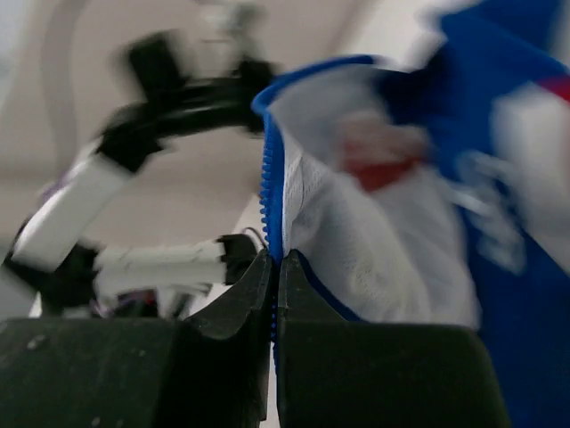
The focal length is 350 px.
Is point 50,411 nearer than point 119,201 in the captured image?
Yes

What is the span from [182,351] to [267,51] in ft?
2.65

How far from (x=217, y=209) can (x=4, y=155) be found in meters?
0.45

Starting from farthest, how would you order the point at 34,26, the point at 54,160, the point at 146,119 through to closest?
1. the point at 54,160
2. the point at 34,26
3. the point at 146,119

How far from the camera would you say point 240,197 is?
0.91 m

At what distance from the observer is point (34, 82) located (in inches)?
25.10

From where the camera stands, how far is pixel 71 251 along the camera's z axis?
48.4 centimetres

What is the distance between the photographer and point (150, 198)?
0.82 metres

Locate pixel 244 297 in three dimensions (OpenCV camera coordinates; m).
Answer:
(-0.013, 0.022, 0.091)

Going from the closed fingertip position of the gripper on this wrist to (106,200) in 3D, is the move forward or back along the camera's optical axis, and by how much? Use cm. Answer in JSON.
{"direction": "forward", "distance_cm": 29.4}

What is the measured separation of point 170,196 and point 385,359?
34.02 inches

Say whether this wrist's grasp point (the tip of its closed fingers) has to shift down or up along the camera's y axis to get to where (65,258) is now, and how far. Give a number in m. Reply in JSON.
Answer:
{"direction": "down", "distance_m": 0.044}

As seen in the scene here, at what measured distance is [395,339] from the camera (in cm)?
3.2

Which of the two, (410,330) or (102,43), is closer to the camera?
(410,330)

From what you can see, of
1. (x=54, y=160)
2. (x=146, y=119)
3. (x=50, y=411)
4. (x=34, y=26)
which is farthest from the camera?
(x=54, y=160)

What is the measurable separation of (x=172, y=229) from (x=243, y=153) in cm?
26.5

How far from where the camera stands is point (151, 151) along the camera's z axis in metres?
0.42

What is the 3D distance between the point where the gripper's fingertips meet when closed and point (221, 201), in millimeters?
768

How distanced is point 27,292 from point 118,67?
1.441 ft

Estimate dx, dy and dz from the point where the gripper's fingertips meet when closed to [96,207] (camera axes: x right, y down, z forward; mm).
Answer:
(-245, -24, 294)

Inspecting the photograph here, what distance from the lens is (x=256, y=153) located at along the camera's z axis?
864 millimetres

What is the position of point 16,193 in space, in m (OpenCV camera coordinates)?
(-0.575, -0.038, 0.718)

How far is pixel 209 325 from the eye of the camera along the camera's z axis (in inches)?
2.72

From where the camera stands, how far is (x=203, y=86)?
1.329ft

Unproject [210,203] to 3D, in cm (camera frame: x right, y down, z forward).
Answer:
(-20.9, -1.9, 88.7)

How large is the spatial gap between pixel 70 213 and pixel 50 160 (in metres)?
0.36

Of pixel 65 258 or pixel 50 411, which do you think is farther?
pixel 65 258
